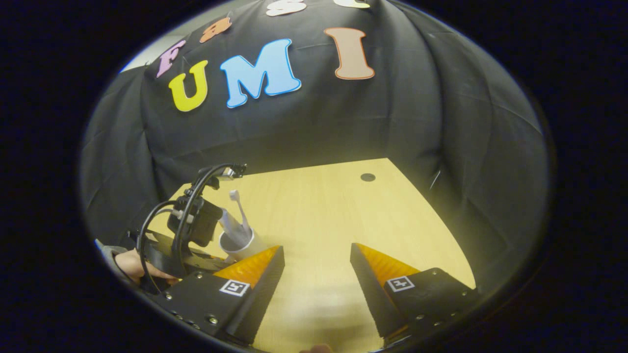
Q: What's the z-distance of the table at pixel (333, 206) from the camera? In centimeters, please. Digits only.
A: 44.0
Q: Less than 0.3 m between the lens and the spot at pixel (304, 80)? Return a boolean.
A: false
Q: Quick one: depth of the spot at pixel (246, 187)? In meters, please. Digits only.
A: 0.612
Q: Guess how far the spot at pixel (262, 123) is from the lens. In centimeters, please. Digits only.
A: 59.6
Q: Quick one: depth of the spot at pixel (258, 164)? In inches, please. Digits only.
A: 28.2
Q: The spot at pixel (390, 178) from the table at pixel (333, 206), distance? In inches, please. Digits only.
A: 9.6
